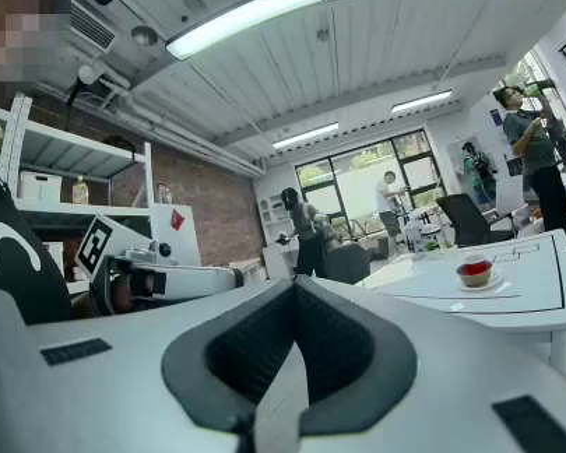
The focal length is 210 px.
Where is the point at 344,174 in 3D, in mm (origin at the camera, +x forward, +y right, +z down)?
(4539, 1396, -1153)

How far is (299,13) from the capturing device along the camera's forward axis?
1103 mm

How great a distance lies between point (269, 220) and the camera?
487.0 centimetres

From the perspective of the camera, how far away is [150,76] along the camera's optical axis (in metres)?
1.446

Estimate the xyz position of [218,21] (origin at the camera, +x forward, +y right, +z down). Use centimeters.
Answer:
(93.5, -45.0, -129.2)

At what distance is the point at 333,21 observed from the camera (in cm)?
139.3

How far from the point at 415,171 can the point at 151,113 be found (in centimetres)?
503.1

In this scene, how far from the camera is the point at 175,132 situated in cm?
219.1

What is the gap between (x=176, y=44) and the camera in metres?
1.025

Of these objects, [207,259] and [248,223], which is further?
[248,223]

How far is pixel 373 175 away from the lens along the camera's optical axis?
4.399 meters

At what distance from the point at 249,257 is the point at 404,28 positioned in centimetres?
436.5

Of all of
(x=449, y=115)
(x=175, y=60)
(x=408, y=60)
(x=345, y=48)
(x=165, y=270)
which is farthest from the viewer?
(x=449, y=115)

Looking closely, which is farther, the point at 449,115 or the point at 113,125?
the point at 449,115

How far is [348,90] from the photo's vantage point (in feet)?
8.821

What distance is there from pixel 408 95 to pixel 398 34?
186.1 centimetres

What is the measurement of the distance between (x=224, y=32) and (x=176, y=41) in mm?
342

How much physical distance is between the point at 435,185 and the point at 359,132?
2.167 meters

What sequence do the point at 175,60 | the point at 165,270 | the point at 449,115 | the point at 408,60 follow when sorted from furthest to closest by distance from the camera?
the point at 449,115 → the point at 408,60 → the point at 175,60 → the point at 165,270

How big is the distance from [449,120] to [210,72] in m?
5.186

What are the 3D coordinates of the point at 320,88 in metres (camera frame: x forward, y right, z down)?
(2.545, 0.536, -1.939)

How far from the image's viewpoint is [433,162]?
13.244ft

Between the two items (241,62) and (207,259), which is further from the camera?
(207,259)
